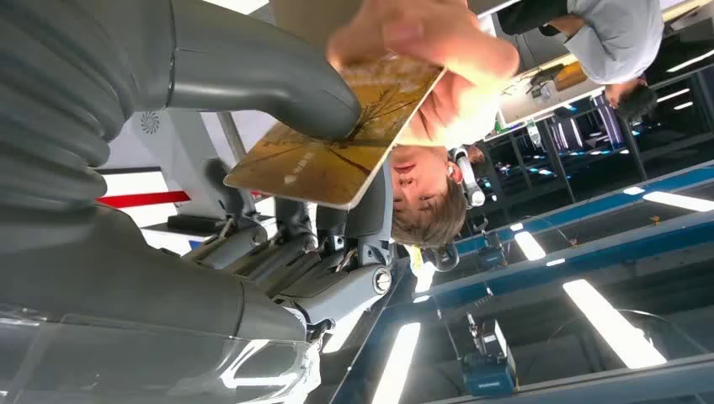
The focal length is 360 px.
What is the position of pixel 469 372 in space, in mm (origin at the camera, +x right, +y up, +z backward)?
(604, -882, -1920)

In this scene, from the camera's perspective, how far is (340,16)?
0.285m

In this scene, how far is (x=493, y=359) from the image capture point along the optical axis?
6.262 ft

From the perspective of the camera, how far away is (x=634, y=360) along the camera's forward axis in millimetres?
1892

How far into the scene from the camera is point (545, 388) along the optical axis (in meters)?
1.924

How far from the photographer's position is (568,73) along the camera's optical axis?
7.662 ft

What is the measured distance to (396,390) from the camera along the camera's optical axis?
7.826ft

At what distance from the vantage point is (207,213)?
4.492 feet

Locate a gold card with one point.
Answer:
(343, 167)

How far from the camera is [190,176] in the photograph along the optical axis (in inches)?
53.64
